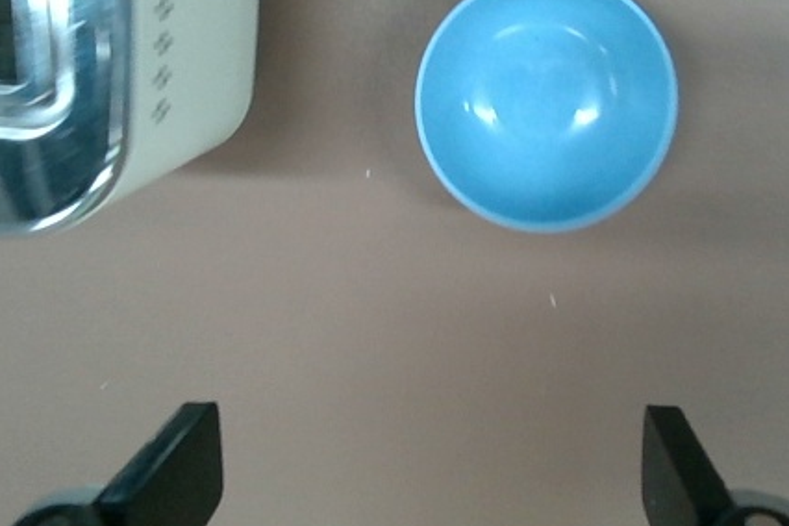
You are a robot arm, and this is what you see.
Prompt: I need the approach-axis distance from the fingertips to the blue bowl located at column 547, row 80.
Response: To be level with the blue bowl located at column 547, row 80, the gripper must still advance 25 centimeters.

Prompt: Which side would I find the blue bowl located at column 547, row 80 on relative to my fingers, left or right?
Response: To grasp the blue bowl located at column 547, row 80, the jaws have to slide right.

